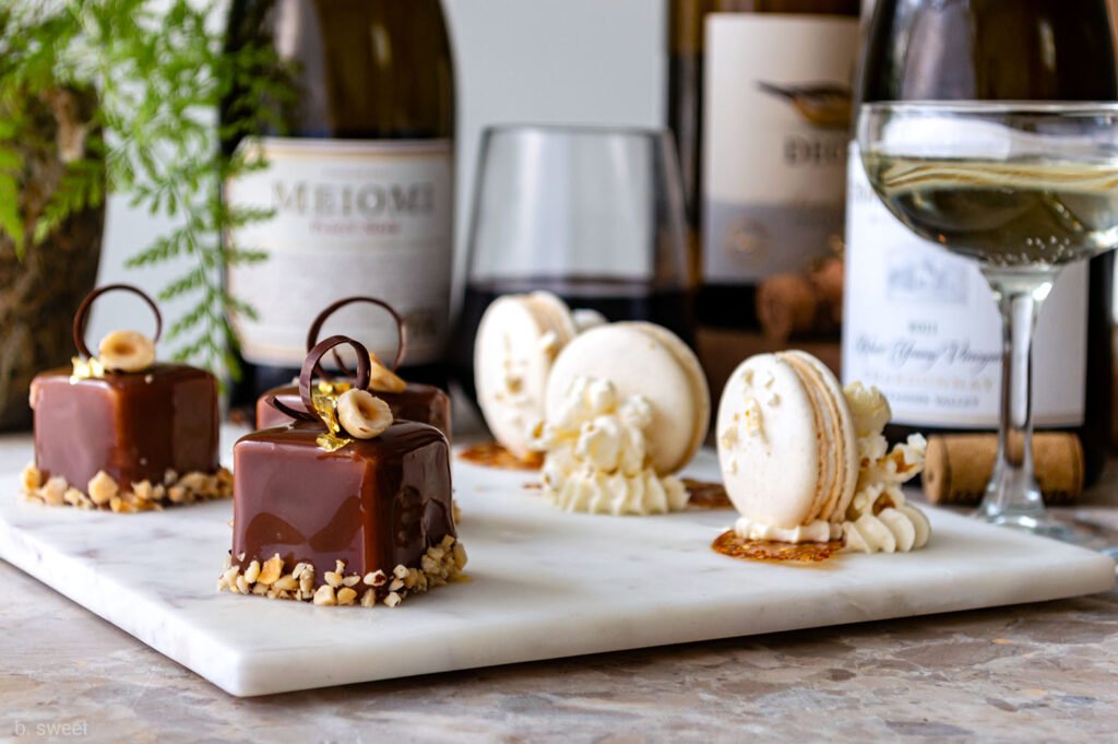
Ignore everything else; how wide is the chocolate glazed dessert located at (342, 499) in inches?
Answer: about 2.0 inches
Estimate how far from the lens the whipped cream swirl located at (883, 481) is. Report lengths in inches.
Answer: about 25.4 inches
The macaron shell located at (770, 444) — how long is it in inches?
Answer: about 1.7 inches
